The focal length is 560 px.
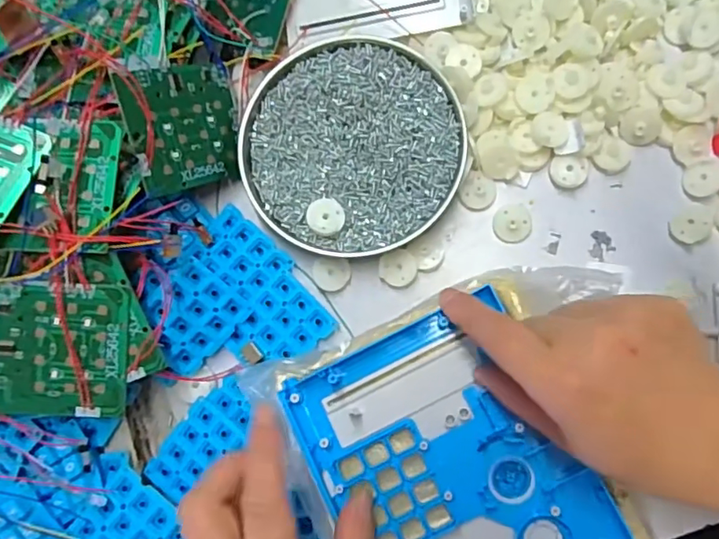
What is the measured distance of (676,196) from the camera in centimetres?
33.1

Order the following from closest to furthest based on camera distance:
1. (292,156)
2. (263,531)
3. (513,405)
(263,531) < (513,405) < (292,156)

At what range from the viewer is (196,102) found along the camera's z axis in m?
0.34

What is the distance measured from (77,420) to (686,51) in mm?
433

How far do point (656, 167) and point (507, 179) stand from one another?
9.2 cm

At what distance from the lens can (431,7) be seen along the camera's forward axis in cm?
35.2

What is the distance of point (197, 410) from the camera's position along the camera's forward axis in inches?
13.48

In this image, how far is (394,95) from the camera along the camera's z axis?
1.143 feet

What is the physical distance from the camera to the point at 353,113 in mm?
356

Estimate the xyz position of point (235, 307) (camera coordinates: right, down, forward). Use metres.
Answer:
(-0.075, 0.023, 0.349)

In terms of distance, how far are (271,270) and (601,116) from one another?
0.22 metres

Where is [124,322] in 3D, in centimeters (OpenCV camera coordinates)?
(-12.6, 2.8, 31.1)

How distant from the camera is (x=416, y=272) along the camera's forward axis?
13.58 inches

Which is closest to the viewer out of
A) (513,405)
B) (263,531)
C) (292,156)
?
(263,531)

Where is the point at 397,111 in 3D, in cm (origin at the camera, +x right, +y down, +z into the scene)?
(2.4, -9.8, 34.8)

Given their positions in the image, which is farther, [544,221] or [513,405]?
[544,221]

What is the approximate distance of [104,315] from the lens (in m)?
0.31

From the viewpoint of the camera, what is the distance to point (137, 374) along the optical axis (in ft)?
1.04

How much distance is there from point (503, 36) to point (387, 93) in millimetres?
85

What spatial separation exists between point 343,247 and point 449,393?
0.355ft

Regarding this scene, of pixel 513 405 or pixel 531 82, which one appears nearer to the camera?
pixel 513 405

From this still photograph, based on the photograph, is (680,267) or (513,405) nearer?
(513,405)

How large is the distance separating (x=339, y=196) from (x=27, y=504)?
247mm
